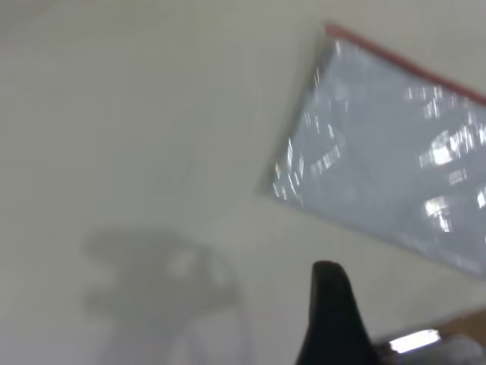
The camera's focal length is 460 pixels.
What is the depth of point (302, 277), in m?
0.565
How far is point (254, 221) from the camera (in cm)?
56.2
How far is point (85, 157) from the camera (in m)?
0.538
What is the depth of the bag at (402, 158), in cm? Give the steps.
Real size ≈ 22.2 cm
Edges: (371, 234), (437, 76)
Apparent size = sqrt((437 - 371)^2 + (234 - 76)^2) = 171 px
Depth = focal length * real size / apparent size = 460 * 22.2 / 171 = 59.7 cm
